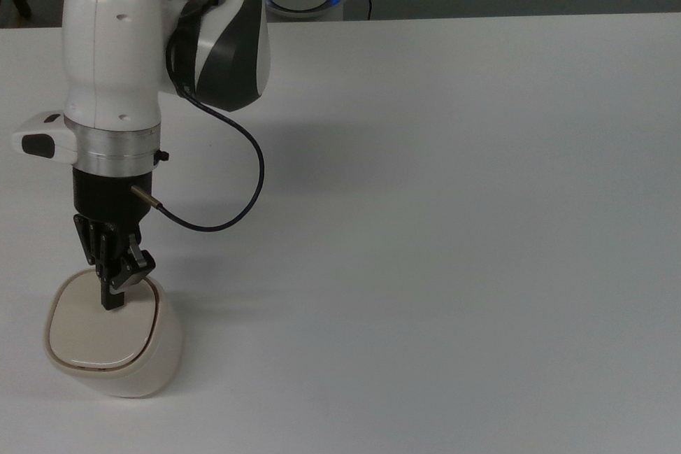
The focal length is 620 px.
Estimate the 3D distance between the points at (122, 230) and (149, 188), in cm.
5.0
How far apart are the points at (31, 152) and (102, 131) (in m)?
0.079
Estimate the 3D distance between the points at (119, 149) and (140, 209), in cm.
7.6
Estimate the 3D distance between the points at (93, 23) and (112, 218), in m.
0.187
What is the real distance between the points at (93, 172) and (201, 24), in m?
0.176
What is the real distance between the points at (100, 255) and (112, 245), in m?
0.025
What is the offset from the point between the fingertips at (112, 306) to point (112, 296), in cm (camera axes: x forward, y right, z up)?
-2.3, 0.9, 1.2
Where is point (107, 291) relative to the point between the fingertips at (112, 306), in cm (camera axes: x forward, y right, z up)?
-2.5, 0.4, 1.8
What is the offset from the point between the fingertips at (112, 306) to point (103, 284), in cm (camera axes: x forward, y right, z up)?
-2.3, -0.1, 2.6
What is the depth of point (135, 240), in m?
0.644
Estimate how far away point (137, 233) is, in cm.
64.0
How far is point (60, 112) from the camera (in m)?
0.611
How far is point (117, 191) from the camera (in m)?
0.603
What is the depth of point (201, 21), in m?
0.608
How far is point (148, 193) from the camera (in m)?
0.640
